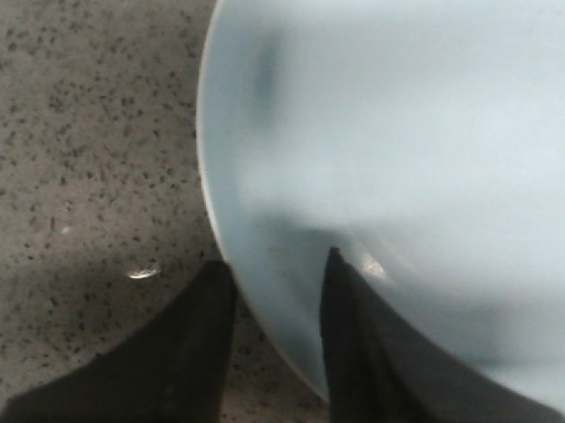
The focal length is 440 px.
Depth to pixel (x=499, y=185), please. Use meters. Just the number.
0.133

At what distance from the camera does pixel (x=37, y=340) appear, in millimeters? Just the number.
135

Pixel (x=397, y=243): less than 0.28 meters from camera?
yes

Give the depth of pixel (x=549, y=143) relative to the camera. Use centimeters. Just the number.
13.3

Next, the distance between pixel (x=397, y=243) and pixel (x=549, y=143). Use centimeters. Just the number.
5.4

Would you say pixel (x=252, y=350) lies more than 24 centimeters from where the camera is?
no

